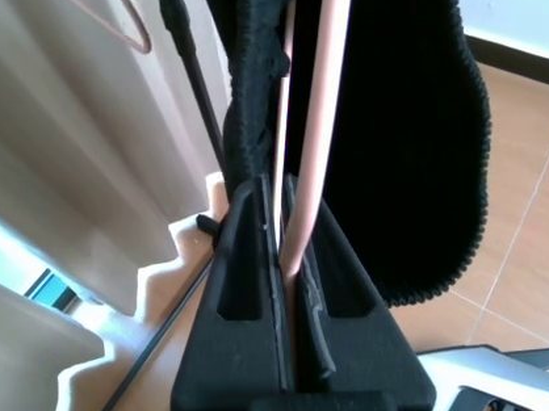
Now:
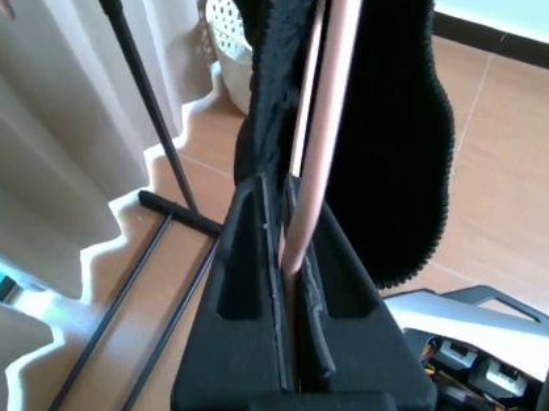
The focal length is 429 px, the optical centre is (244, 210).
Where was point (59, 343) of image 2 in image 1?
[110, 357]
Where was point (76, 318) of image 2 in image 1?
[128, 334]
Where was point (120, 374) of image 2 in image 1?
[164, 394]
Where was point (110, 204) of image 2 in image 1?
[170, 226]
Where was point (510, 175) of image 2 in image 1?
out of view
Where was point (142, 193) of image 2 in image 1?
[200, 217]
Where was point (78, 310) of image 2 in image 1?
[130, 327]
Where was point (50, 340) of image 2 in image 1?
[101, 354]
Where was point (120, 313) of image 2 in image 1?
[169, 333]
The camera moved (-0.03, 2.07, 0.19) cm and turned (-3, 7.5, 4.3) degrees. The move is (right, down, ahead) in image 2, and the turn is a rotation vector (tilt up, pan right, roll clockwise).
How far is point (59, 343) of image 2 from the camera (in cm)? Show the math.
Same point in image 1: (110, 357)
Lens distortion: small
With the camera's turn undone = (110, 357) rotated by (3, -7.5, -4.3) degrees = (60, 351)
Shift in y = 351 − 343 = 8 px, too small to triangulate
Depth by eye ≈ 111.5 cm
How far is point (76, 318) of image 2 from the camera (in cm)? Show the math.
Same point in image 1: (128, 334)
Lens distortion: small
With the camera's turn undone = (128, 334) rotated by (3, -7.5, -4.3) degrees = (77, 326)
Shift in y = 326 − 318 = 8 px, too small to triangulate
Depth by eye ≈ 114.2 cm
